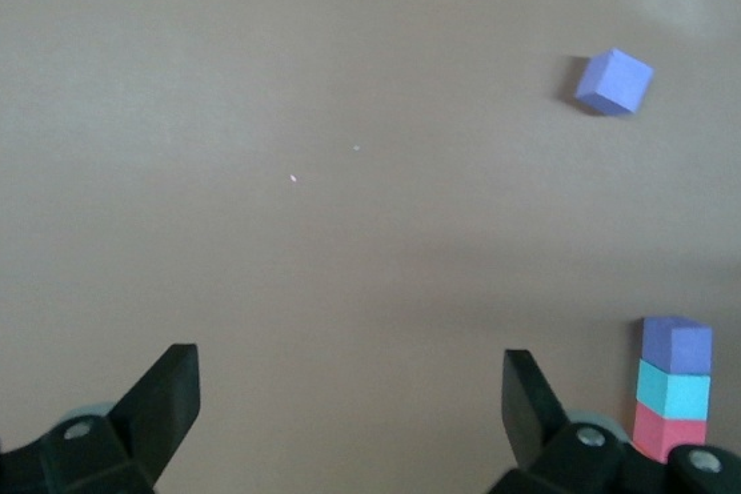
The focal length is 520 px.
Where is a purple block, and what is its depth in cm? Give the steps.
Location: (615, 81)
Endpoints: (585, 70), (643, 96)
Size in the image = √((643 − 585)² + (96 − 70)²) = 64 px
True size ≈ 8.1 cm
Depth = focal length × true size / size in the image = 520 × 8.1 / 64 = 65.8 cm
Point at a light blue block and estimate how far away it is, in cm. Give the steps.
Location: (671, 394)
Endpoints: (666, 418), (677, 374)
Size in the image = √((677 − 666)² + (418 − 374)²) = 45 px
True size ≈ 5.9 cm
Depth = focal length × true size / size in the image = 520 × 5.9 / 45 = 68.2 cm
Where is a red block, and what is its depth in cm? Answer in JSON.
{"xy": [656, 434], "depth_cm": 67.8}
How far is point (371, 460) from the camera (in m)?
0.683
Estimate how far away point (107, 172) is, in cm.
63.4
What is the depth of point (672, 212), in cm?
72.6
